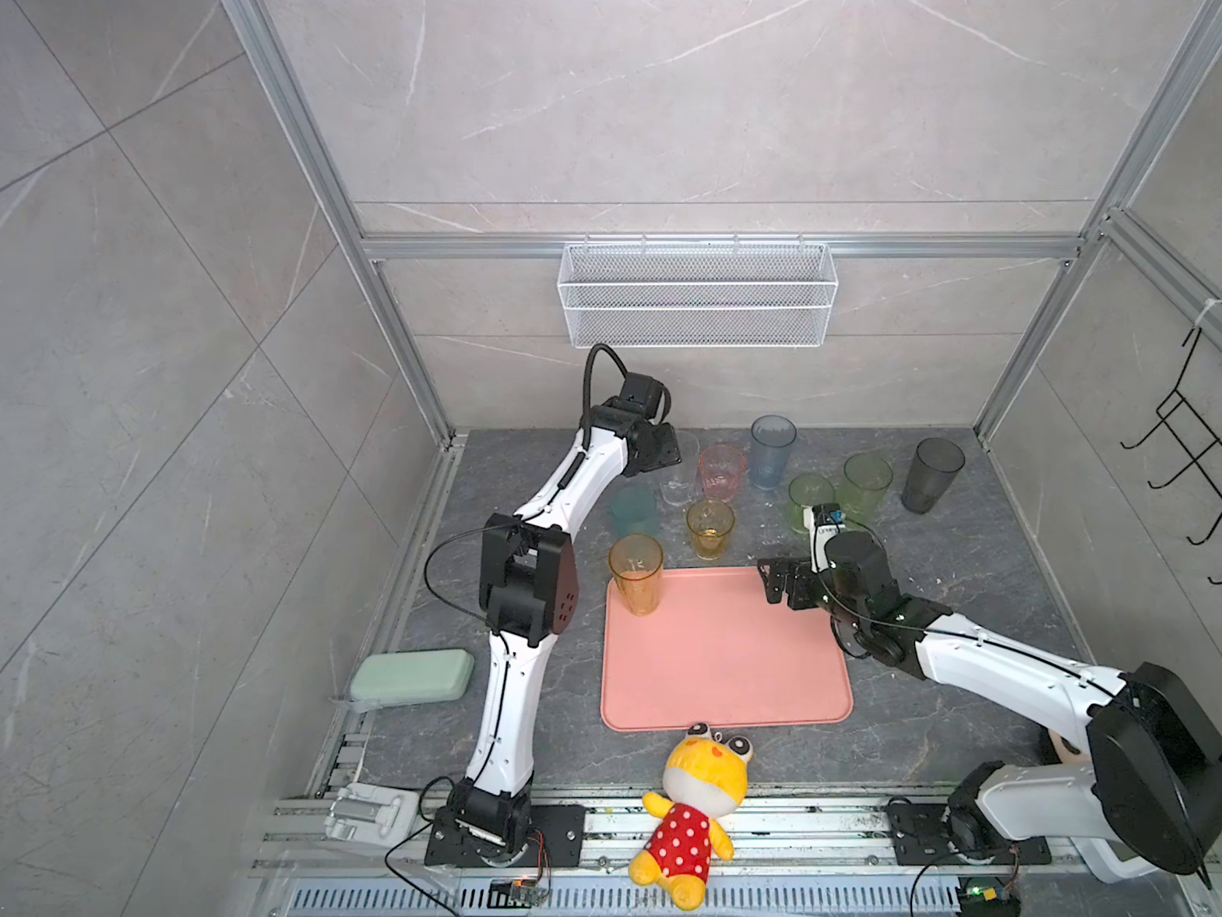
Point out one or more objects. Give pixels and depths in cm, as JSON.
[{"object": "pink plastic tray", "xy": [713, 641], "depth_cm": 92.7}, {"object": "blue tall glass", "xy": [772, 441], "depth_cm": 103.4}, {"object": "clear glass", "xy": [676, 494], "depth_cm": 109.4}, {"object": "yellow plush toy red dress", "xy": [706, 775], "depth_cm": 72.7}, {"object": "dark grey glass", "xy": [938, 461], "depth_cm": 100.5}, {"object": "tall green glass", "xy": [866, 481], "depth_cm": 99.8}]
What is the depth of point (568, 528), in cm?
62.1
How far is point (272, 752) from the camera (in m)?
0.773
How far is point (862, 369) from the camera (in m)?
1.156
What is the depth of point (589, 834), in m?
0.759
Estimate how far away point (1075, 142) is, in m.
0.843
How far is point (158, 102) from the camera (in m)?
0.603
